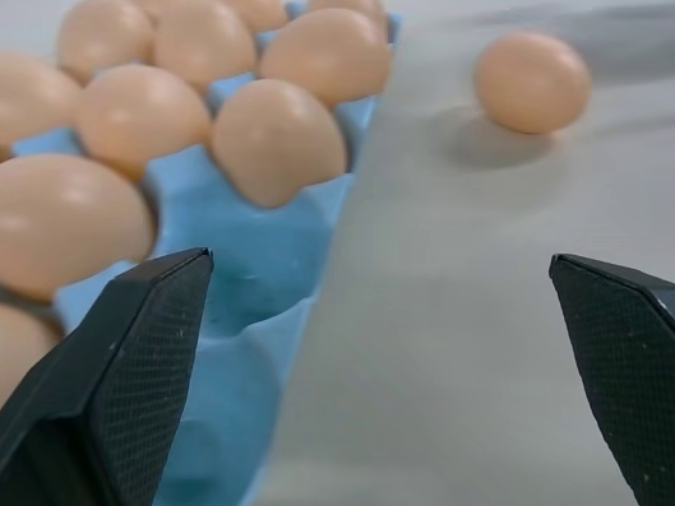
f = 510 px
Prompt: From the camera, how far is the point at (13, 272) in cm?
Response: 12.5

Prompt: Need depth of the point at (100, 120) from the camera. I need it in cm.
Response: 16.1

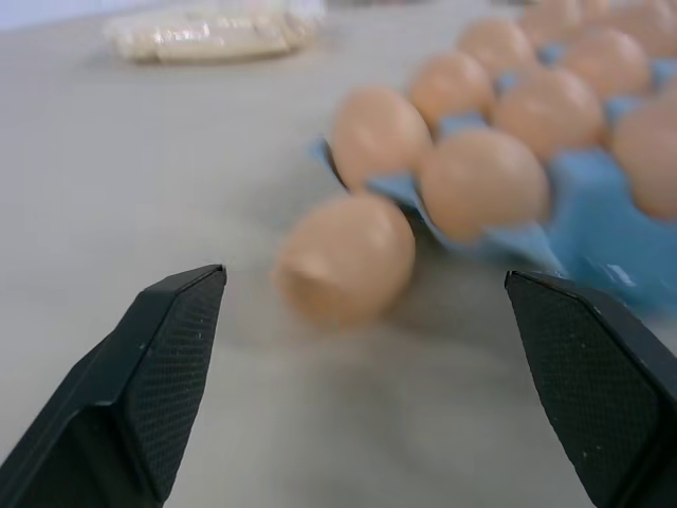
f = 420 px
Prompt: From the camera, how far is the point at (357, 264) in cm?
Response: 11.4

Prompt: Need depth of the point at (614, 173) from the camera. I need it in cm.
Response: 13.5

